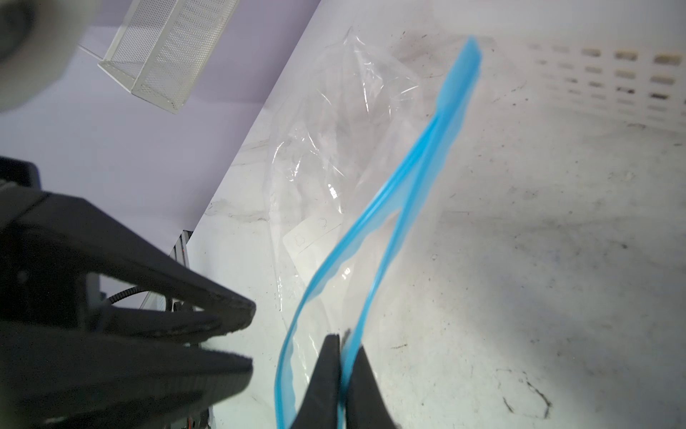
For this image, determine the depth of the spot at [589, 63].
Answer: The camera is 102 mm from the spot at [589, 63].
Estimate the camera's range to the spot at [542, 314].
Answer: Approximately 134 mm.
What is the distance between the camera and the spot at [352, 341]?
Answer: It's about 86 mm away.
